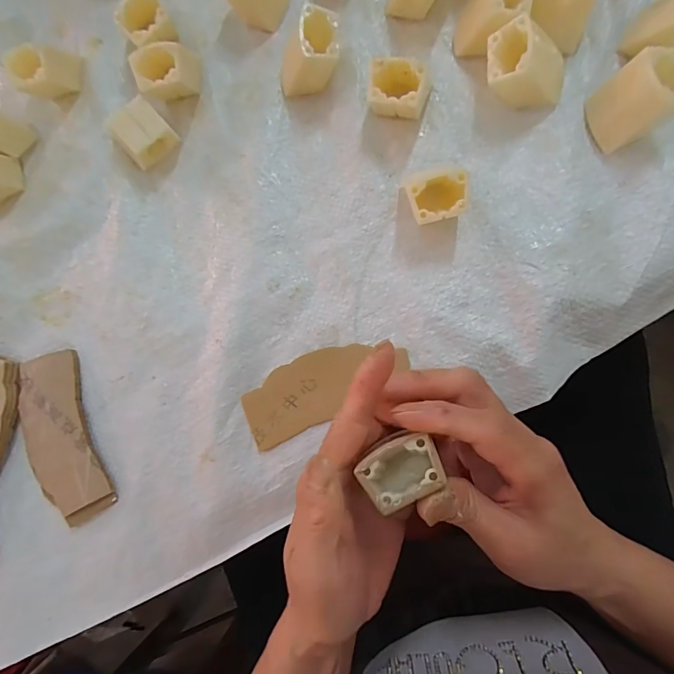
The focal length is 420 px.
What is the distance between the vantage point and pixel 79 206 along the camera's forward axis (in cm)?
32.4

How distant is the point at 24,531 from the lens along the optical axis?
0.293 metres

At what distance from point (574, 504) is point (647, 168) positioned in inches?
8.42

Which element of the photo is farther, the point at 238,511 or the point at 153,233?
the point at 153,233

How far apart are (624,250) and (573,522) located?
174 mm

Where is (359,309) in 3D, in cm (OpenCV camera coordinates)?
(1.5, -1.6, 28.5)

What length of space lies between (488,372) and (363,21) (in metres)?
0.257

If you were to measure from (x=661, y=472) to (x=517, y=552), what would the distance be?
0.337m

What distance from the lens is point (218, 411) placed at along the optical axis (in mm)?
282

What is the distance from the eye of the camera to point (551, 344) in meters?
0.265

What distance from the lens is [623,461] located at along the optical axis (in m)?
0.432

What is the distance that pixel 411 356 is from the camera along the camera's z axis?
0.898 feet

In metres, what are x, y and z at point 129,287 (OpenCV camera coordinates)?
(-0.149, -0.033, 0.310)

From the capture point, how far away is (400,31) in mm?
317

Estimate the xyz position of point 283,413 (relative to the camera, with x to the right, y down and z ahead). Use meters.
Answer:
(-0.036, 0.052, 0.278)

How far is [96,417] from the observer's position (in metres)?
0.303

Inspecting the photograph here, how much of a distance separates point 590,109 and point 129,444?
1.226 ft

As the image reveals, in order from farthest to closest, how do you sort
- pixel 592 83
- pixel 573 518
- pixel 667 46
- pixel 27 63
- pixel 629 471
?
pixel 629 471 > pixel 27 63 > pixel 592 83 > pixel 667 46 > pixel 573 518

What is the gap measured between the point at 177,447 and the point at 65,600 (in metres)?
0.131

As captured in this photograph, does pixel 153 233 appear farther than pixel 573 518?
Yes

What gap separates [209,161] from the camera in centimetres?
32.2

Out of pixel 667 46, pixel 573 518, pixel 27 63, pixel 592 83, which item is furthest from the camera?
pixel 27 63

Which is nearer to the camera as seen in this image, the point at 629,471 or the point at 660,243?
the point at 660,243
